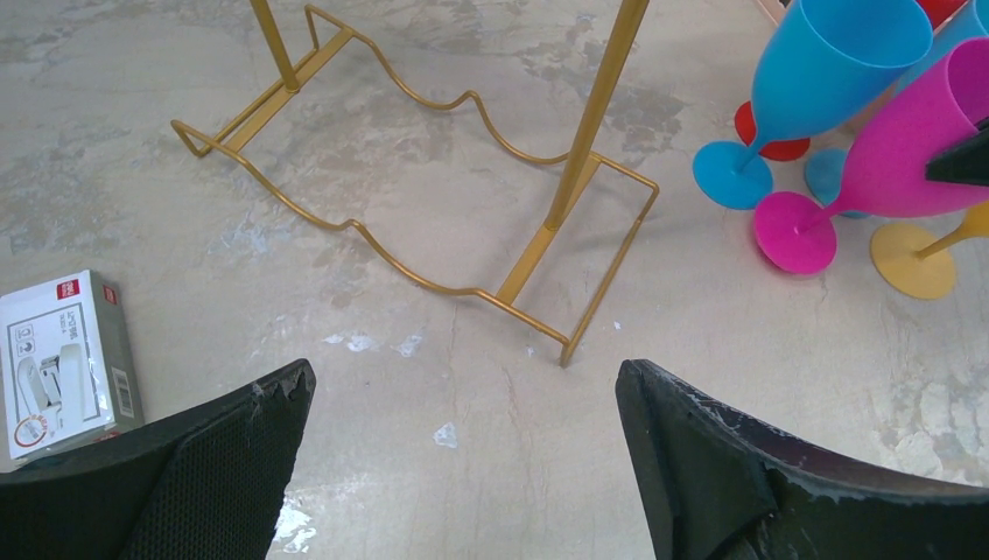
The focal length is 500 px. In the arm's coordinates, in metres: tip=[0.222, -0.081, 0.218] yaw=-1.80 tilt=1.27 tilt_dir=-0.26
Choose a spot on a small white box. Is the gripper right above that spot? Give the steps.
Small white box: at (67, 364)
Where the gripper would land: (463, 454)
Offset right in the image ≈ -0.244 m
Offset up in the image ≈ 0.045 m
Image right, in the arm's axes = (cos(yaw), sin(yaw)) = (cos(-1.80), sin(-1.80)) = (-0.227, -0.974)
Image up, in the arm's axes = (-sin(yaw), cos(yaw)) = (0.974, -0.227)
Move = offset right × image right + offset up × image up = -0.244 × (-0.227, -0.974) + 0.045 × (0.974, -0.227) = (0.099, 0.227) m
Goal = tip + move = (0.222, -0.081) + (0.099, 0.227) = (0.321, 0.146) m
Length of the move = √(0.099² + 0.227²) = 0.248 m
Lined up (within 0.02 m)? 0.248 ≥ 0.02, so no
